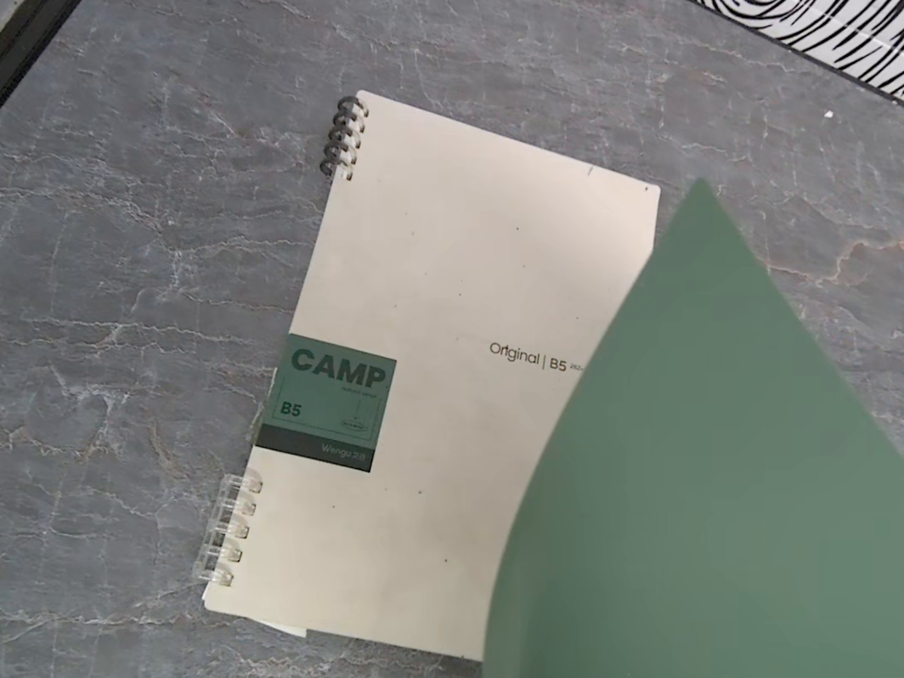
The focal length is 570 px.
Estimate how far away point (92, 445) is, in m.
0.255
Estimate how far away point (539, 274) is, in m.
0.317
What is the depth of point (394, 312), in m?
0.295
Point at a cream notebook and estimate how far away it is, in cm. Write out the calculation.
Position in the image: (484, 241)
Opposite edges: (347, 634), (507, 138)
Size in the image = sqrt((507 - 347)^2 + (634 - 138)^2) = 521 px
Real size: about 26.2 cm
Depth = focal length * real size / size in the image = 570 * 26.2 / 521 = 28.7 cm
